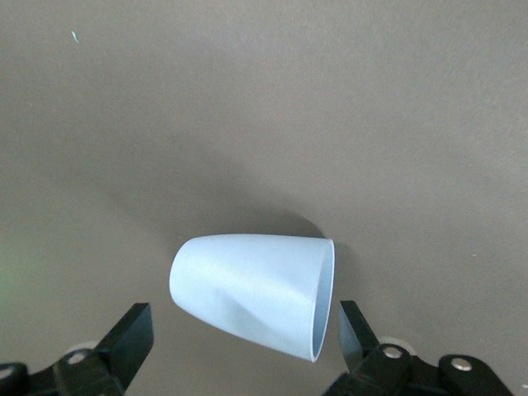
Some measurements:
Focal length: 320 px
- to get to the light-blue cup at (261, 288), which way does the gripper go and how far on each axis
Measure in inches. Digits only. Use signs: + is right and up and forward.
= (0.3, 0.5, 0.6)
